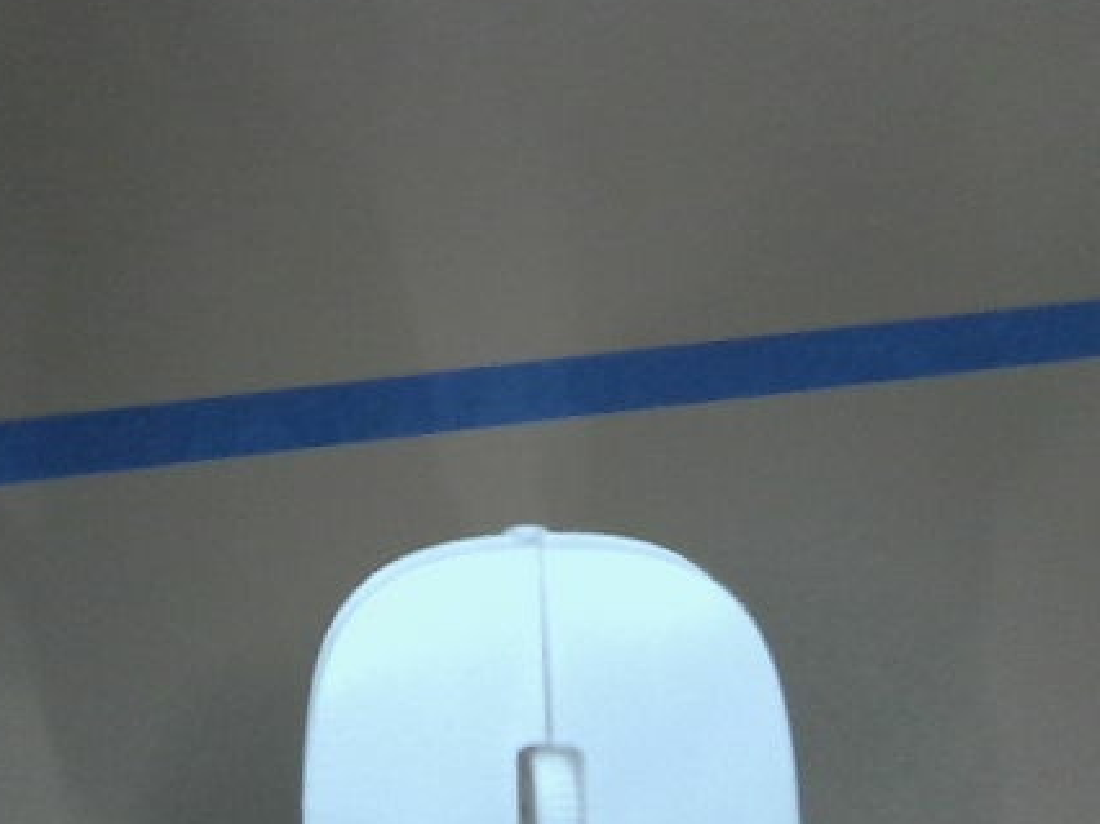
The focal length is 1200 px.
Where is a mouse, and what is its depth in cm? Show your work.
Position in the image: (548, 740)
Opposite edges: (305, 728), (788, 728)
Size in the image = 788 - 305 = 483 px
Physical size ~ 5.5 cm
Depth = focal length * physical size / size in the image = 1200 * 5.5 / 483 = 13.7 cm
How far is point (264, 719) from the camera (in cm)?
18.7
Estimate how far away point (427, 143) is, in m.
0.180
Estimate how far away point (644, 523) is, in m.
0.193
